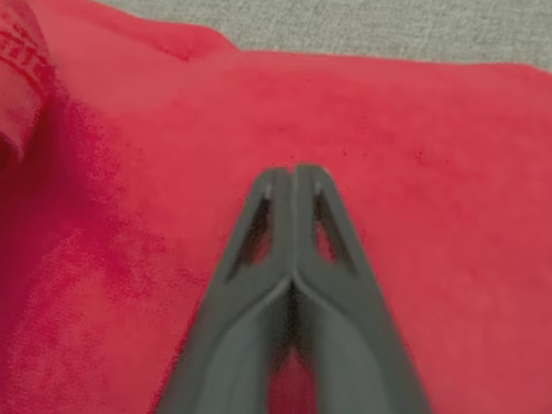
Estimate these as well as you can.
- How far is the spot at (230,194) to the spot at (96,101)?
Options: 0.02 m | 0.15 m | 0.08 m | 0.04 m
- 0.04 m
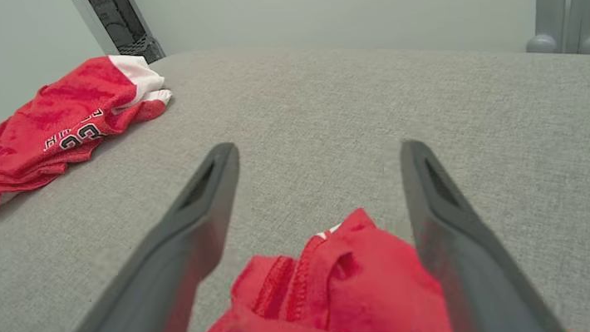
- How far is the spot at (509,186) to the spot at (424,116)?
Options: 0.09 m | 0.18 m | 0.36 m
- 0.09 m
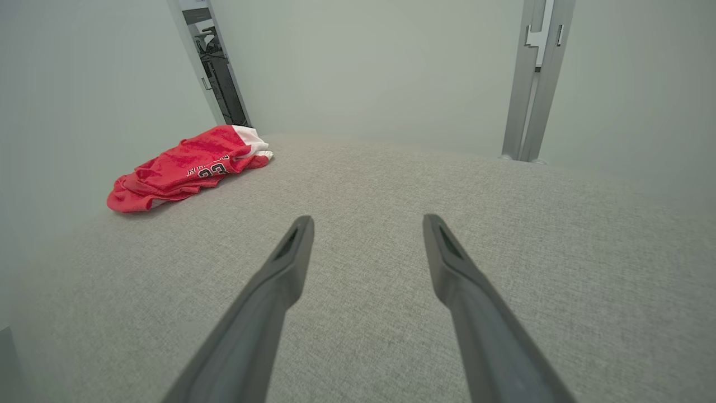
- How far is the spot at (123,379) to the spot at (509,119)?
Options: 0.72 m | 1.55 m | 3.37 m
- 0.72 m
